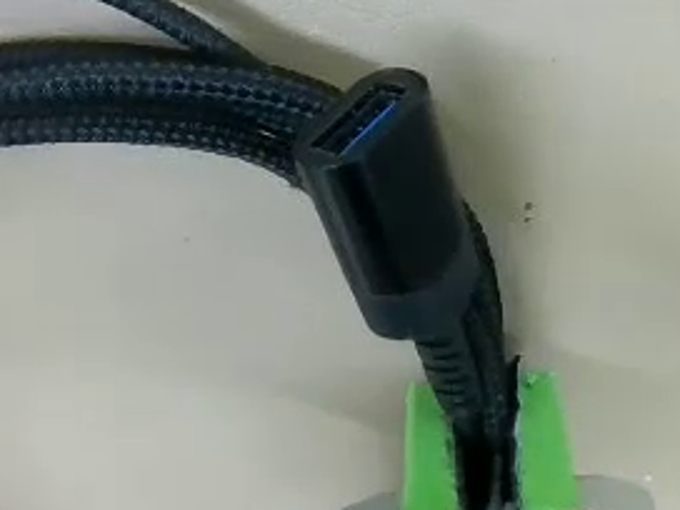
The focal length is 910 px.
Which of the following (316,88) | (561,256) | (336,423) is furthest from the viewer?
(336,423)

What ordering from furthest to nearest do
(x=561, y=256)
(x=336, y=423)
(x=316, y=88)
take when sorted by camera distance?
1. (x=336, y=423)
2. (x=561, y=256)
3. (x=316, y=88)

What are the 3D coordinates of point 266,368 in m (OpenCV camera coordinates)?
(-0.013, 0.021, 0.164)

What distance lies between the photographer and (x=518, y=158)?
0.452 ft

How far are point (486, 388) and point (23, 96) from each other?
82 mm

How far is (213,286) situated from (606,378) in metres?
0.072

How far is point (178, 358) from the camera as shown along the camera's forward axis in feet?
0.540

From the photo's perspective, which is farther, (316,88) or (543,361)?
(543,361)

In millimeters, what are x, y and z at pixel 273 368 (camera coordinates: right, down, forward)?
(-12, 21, 164)

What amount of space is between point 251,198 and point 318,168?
0.138ft

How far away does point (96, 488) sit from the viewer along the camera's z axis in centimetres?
18.6

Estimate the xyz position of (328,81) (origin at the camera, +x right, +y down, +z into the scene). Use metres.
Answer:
(-0.002, -0.026, 0.134)

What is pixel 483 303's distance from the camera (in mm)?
127

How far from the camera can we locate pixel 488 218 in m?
0.144

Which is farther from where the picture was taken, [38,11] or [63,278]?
[63,278]

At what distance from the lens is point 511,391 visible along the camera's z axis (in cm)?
14.1

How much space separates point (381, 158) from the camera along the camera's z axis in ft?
0.347

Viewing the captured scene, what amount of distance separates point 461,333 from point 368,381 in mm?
43

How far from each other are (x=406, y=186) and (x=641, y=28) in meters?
0.047

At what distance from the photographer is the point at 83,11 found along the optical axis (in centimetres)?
13.1

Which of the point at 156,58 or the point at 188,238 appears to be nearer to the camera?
the point at 156,58

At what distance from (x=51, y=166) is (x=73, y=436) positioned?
0.202 feet

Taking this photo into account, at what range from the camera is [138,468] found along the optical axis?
181 mm
